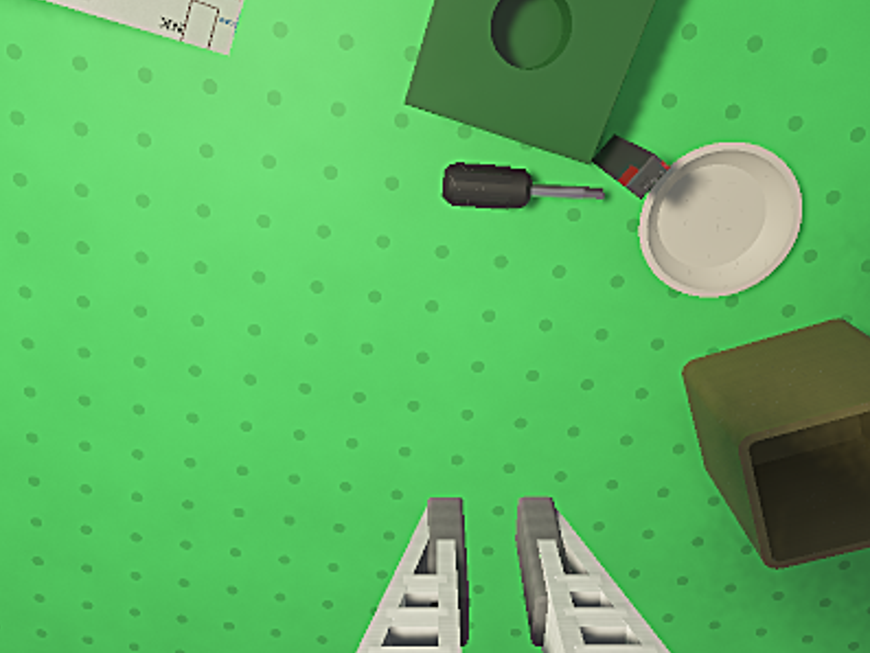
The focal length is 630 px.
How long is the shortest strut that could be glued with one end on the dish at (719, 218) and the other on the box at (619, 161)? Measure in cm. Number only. 1.8
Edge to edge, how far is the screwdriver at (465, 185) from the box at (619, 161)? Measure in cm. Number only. 0.6
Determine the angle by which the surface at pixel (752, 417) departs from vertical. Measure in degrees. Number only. 0
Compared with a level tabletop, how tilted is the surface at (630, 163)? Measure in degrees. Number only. 89
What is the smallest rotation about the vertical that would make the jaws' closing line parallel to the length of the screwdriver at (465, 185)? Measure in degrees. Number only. 4
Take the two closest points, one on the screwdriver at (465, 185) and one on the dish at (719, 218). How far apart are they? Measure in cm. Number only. 1.9
